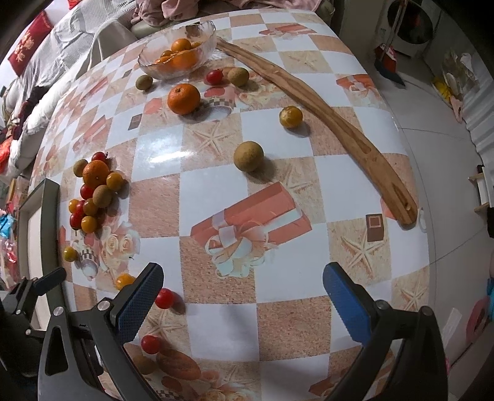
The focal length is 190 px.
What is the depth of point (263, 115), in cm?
18.4
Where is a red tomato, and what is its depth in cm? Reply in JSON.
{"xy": [214, 76], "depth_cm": 19.1}
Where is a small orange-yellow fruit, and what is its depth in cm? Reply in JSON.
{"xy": [291, 116], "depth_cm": 15.9}
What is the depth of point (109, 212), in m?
0.19
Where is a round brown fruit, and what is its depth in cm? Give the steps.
Position in the image: (249, 156)
Edge pixels: (237, 168), (259, 145)
Span in the image = √((259 − 237)² + (168 − 145)²) = 32 px
Actual span ≈ 2.7 cm
Depth = focal length × actual span ÷ span in the image = 190 × 2.7 ÷ 32 = 16.0 cm
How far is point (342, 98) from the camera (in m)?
0.17
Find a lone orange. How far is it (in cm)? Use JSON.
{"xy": [184, 99], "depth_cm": 17.3}
